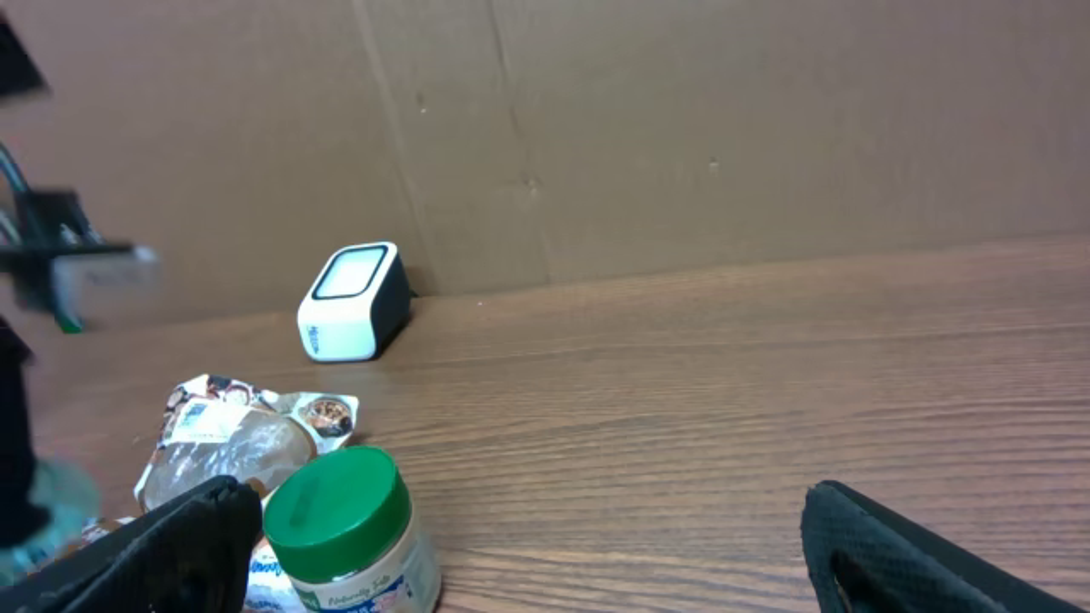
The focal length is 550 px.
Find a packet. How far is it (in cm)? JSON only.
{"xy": [244, 431], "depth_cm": 40.0}
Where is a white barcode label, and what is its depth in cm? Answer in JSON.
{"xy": [210, 418], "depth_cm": 41.0}
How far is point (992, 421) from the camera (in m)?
0.33
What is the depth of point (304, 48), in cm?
60.3
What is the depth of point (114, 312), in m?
0.87
